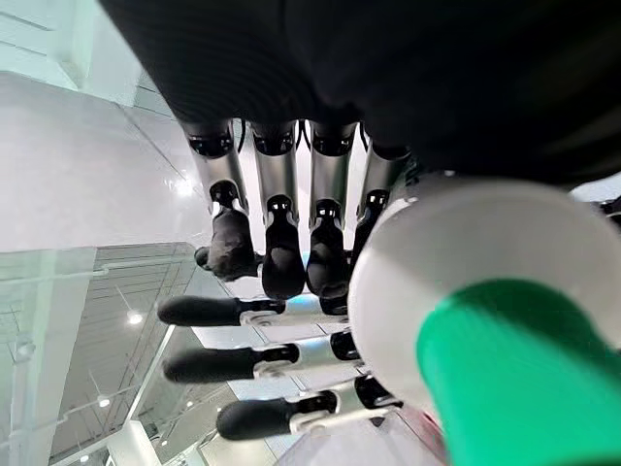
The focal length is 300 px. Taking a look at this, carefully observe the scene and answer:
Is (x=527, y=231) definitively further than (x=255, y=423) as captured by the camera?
No

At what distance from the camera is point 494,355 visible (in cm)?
5.9

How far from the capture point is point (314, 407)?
13.9 cm

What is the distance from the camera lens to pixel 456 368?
0.063 meters

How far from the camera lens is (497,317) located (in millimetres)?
64

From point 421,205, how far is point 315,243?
6.6 cm

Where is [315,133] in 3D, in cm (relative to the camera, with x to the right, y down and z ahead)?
(0.0, -4.1, 10.6)

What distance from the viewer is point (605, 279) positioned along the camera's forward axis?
63 mm

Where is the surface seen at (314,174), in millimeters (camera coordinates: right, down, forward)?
(-1, -32, 125)

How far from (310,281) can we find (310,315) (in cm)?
2.7

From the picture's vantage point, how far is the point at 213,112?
79mm

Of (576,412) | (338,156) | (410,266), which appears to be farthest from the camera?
(338,156)

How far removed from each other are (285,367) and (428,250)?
9.9cm

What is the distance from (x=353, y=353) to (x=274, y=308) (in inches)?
1.81

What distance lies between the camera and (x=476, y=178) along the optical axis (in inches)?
2.62

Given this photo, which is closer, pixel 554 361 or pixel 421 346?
pixel 554 361

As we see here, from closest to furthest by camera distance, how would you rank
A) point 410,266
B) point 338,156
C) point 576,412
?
point 576,412
point 410,266
point 338,156

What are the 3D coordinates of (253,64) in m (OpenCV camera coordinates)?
(-0.012, -0.036, 0.059)

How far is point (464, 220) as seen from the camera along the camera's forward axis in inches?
2.65

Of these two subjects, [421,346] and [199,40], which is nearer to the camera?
[199,40]

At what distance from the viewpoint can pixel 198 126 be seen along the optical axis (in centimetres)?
9.1

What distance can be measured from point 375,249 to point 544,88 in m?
0.044

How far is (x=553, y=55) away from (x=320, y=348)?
13.3cm
